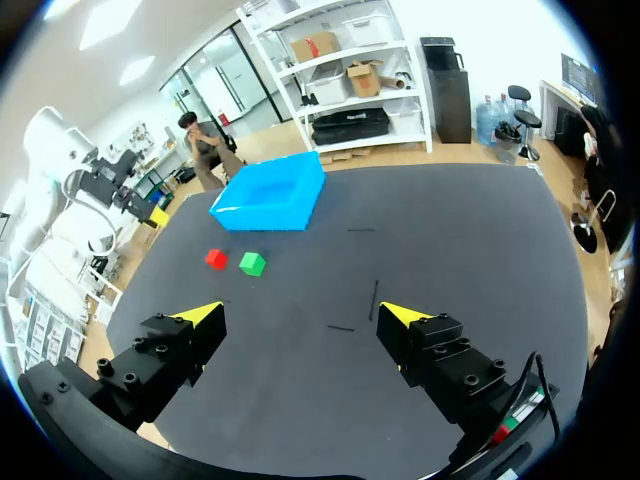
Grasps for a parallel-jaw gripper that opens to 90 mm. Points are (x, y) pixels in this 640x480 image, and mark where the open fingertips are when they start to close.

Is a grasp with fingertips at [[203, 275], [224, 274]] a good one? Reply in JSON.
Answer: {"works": false, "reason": "misses"}

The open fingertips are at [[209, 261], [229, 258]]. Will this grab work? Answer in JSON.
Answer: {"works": true}

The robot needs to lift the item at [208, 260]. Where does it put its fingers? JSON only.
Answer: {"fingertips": [[210, 271], [227, 251]]}

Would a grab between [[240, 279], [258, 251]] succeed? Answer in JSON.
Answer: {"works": true}

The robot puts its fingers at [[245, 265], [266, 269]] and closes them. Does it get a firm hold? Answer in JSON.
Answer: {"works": true}

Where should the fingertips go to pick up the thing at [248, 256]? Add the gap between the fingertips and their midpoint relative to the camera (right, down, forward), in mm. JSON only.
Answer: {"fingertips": [[246, 282], [262, 252]], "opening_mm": 65, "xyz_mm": [-97, 61, 370]}

